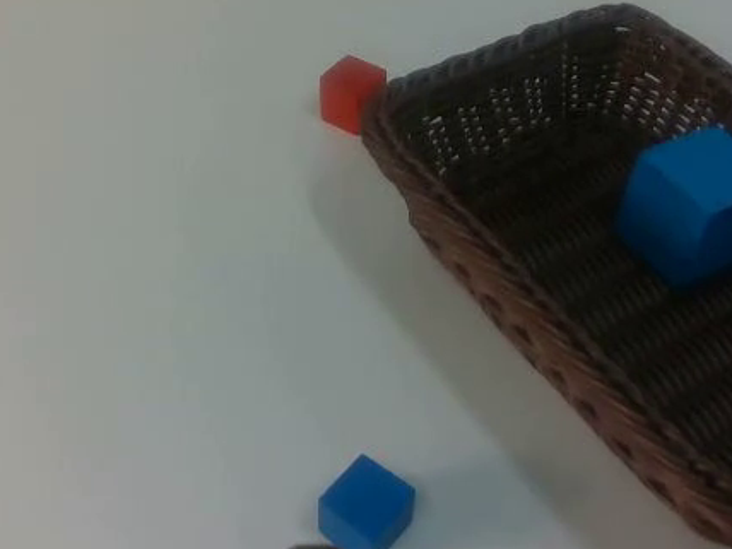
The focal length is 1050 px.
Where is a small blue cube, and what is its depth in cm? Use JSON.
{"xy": [365, 507], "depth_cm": 42.0}
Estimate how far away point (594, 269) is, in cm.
52.4
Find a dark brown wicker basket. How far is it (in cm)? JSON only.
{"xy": [501, 306], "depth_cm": 46.1}
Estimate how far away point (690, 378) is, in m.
0.48
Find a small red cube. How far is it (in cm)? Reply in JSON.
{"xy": [351, 89], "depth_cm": 58.3}
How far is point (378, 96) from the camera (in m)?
0.51
